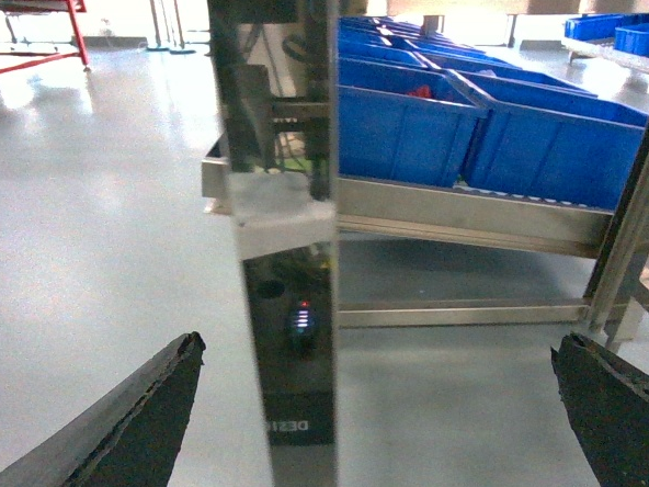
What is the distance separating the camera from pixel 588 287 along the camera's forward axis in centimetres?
89.6

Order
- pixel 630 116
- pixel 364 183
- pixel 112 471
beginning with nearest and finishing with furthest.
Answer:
pixel 112 471, pixel 364 183, pixel 630 116

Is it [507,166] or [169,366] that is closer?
[169,366]

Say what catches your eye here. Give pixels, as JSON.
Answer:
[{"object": "mirror-like steel post", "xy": [285, 193]}]

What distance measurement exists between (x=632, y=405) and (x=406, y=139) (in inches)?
30.79

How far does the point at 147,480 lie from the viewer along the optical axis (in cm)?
8.1

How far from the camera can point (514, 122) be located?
80.0 centimetres

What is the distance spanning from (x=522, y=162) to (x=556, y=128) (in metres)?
0.08

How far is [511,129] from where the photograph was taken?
809mm

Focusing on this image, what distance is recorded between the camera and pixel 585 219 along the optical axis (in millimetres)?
841

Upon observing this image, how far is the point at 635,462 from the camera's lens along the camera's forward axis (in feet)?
0.25

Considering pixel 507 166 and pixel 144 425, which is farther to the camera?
pixel 507 166

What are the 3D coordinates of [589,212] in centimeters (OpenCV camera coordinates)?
(51.1, -6.1, 83.1)

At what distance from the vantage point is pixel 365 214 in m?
0.84

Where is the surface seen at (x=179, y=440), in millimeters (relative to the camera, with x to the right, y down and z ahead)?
(-31, 42, 94)

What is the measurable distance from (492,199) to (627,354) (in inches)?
17.62

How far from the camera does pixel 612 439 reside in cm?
8.0

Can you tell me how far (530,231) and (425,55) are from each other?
81.0 cm
